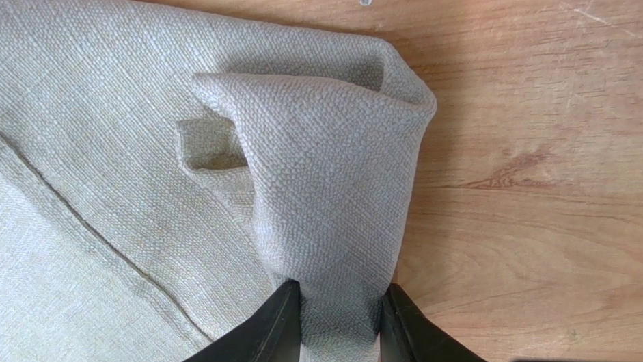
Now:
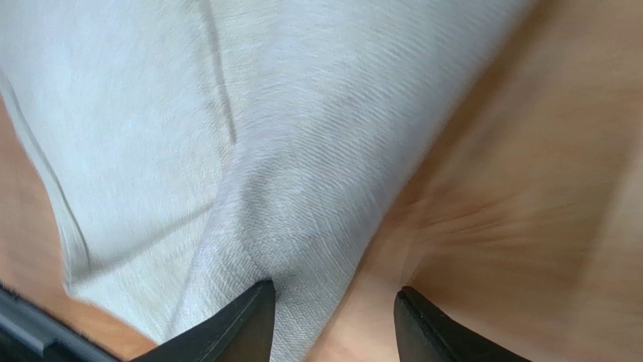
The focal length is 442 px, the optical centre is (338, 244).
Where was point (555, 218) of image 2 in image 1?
[443, 288]
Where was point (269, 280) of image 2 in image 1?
moved
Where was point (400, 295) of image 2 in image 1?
on the gripper
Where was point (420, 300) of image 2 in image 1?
on the gripper
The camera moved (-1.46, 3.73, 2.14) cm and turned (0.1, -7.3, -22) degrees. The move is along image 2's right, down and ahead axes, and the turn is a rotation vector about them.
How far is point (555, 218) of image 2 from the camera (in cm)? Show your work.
Match in image 1: (443, 288)
Lens distortion: small
Corrected for the turn = (443, 288) rotated by (-0.1, 7.3, 22) degrees = (478, 339)
Parallax in y = 339 − 218 = 121 px
Pixels from centre = 339 − 244 = 95 px
Depth = (focal length × move down − pixels from centre × move ahead) ÷ parallax = (442 × 3.73 − 95 × 2.14) ÷ 121 = (1648.66 − 203.3) ÷ 121 = 1445.36 ÷ 121 = 11.9 cm
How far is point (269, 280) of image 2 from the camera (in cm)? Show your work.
Match in image 1: it moved, so can't triangulate
Estimated depth ≈ 15.0 cm
